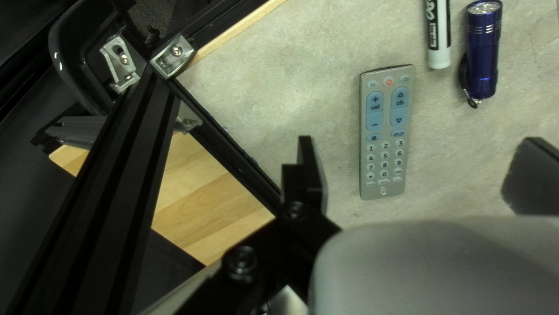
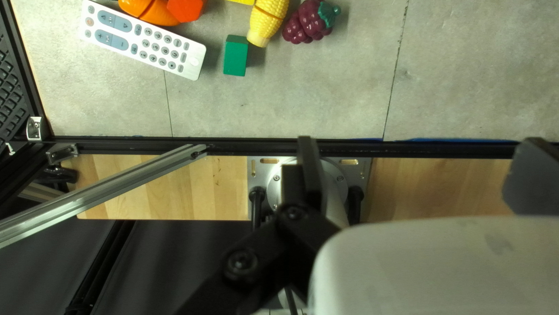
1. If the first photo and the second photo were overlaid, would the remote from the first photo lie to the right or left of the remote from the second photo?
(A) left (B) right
(B) right
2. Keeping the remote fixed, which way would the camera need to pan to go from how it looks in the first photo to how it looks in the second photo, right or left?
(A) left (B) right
(B) right
